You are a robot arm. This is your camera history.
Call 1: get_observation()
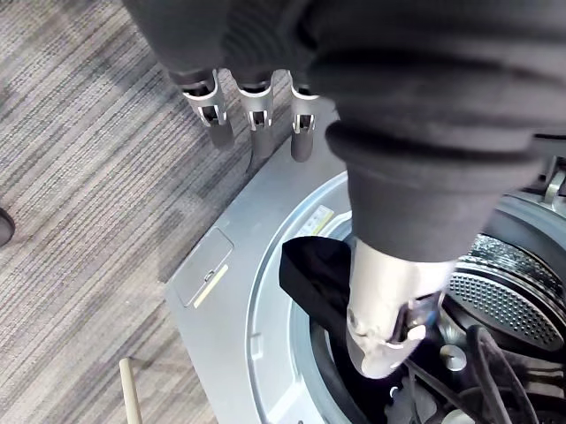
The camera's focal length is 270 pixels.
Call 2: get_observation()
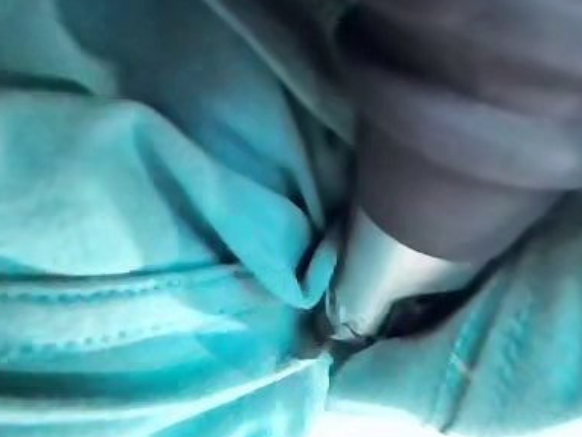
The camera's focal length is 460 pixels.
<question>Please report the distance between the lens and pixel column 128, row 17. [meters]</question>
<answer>Roughly 0.069 m.</answer>
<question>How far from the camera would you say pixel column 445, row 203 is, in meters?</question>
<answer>I'd say 0.059 m.</answer>
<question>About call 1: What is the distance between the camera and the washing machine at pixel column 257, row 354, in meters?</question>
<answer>Roughly 0.358 m from the viewpoint.</answer>
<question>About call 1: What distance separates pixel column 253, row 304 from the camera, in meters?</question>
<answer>I'd estimate 0.400 m.</answer>
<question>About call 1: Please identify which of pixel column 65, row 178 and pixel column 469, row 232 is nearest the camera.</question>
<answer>I'd say pixel column 469, row 232.</answer>
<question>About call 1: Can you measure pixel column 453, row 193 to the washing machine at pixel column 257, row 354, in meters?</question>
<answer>Somewhere around 0.365 m.</answer>
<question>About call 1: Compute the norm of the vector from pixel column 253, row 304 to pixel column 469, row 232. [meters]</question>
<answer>Roughly 0.370 m in a straight line.</answer>
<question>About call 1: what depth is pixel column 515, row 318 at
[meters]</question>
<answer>The depth is 0.615 m.</answer>
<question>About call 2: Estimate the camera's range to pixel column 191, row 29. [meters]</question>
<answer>Pixel column 191, row 29 sits about 0.068 m away.</answer>
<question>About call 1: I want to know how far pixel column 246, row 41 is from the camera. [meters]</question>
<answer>0.058 m from the camera.</answer>
